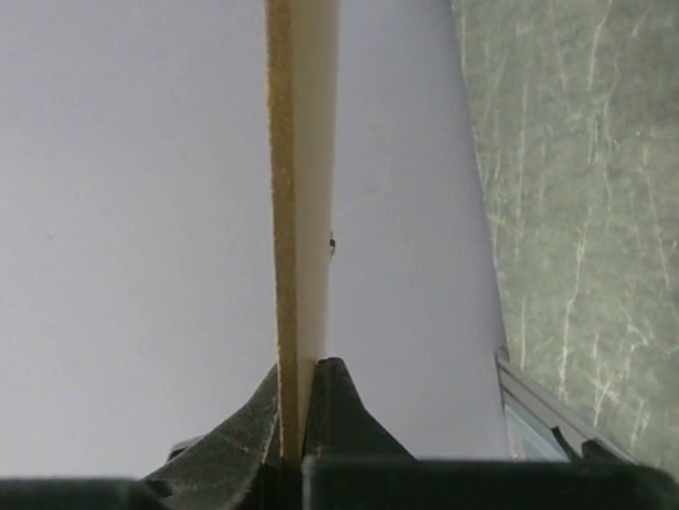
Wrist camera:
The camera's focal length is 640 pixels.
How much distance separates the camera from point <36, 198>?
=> 641 millimetres.
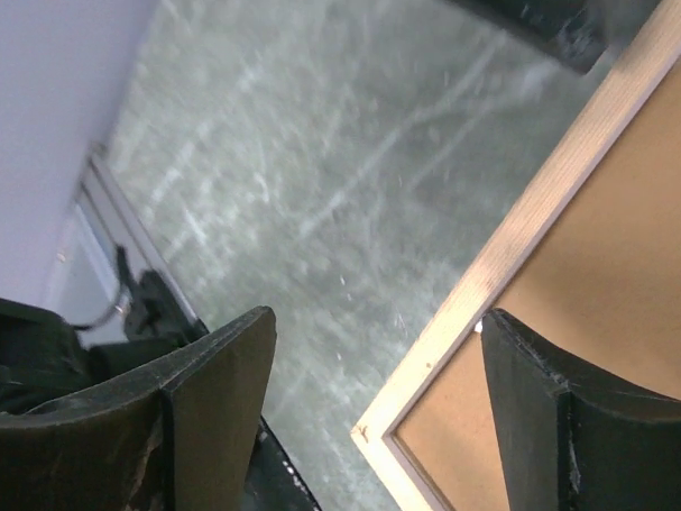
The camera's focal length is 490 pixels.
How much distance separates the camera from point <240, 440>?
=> 122 millimetres.
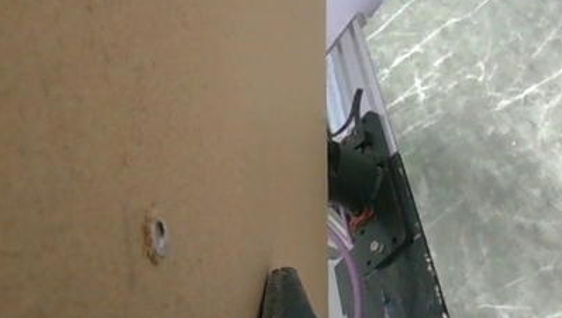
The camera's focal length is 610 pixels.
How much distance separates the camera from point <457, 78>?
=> 613 millimetres.
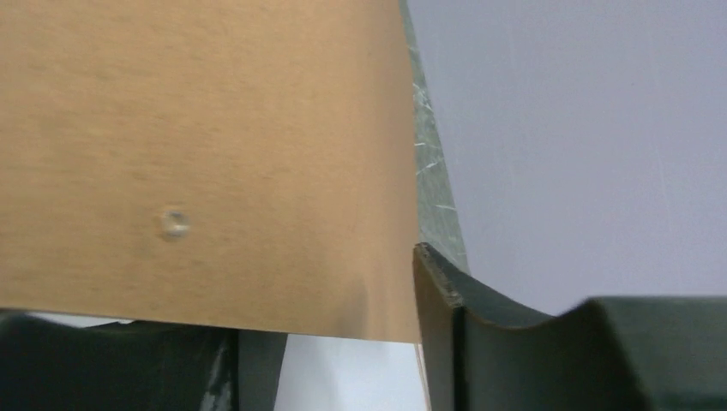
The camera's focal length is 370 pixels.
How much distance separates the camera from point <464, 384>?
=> 76 millimetres.
